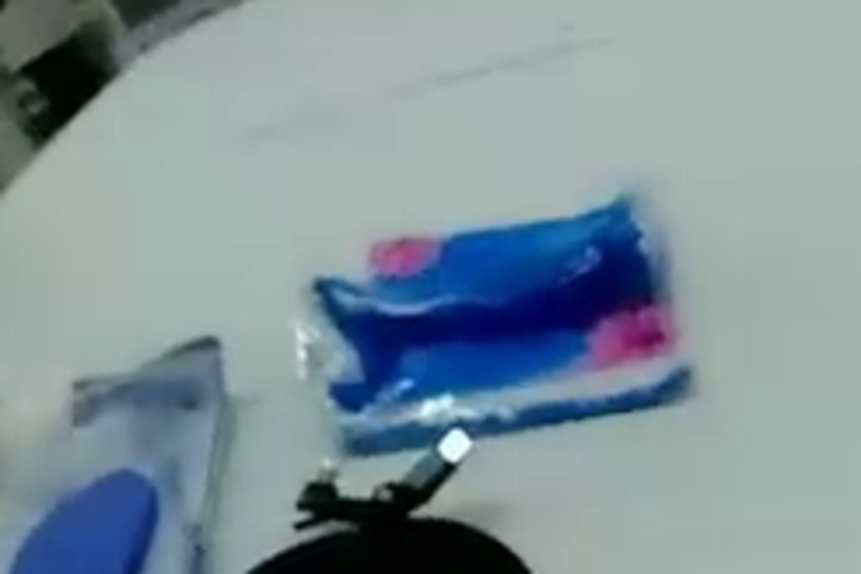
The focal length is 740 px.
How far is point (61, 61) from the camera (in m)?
2.82
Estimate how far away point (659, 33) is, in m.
0.43
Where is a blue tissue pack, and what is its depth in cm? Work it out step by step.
Location: (512, 327)
Endpoints: (305, 361), (666, 296)
Size in the image = √((666 - 305)² + (361 - 296)²) = 367 px
Actual size ≈ 13.6 cm
Depth = focal length · actual size / size in the image = 740 · 13.6 / 367 = 27.4 cm
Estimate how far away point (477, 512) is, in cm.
22.8
